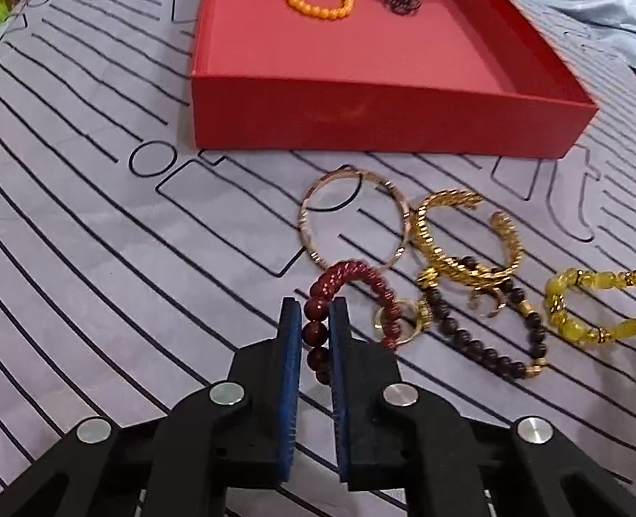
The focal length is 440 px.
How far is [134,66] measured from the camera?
0.244 meters

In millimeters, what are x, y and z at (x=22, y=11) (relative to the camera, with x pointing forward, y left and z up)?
(261, 255, 199)

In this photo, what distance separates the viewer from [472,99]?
0.204 metres

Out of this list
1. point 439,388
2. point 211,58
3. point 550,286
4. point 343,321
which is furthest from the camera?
point 211,58

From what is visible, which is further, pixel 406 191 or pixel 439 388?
pixel 406 191

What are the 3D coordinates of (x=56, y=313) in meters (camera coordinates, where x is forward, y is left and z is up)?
(0.164, 0.113, -0.027)

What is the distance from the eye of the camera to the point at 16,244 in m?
0.172

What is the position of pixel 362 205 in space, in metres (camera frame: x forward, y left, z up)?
(0.220, -0.023, 0.027)

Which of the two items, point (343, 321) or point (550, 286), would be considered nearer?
point (343, 321)

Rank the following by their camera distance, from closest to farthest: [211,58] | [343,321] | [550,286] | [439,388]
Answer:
[343,321], [439,388], [550,286], [211,58]

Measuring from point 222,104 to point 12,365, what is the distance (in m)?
0.153

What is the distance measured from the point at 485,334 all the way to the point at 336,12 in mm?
262

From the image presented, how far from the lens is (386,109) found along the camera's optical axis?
20.6cm

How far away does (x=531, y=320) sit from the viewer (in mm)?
199

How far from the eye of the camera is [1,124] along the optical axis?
7.95 inches

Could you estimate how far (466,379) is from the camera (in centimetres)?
18.3

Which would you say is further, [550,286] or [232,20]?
[232,20]

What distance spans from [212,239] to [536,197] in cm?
19.3

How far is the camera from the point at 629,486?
15.9cm

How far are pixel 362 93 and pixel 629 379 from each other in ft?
0.703

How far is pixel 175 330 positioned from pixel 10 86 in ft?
0.669

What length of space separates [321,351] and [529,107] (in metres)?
0.182

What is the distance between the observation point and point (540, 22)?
15.31 inches
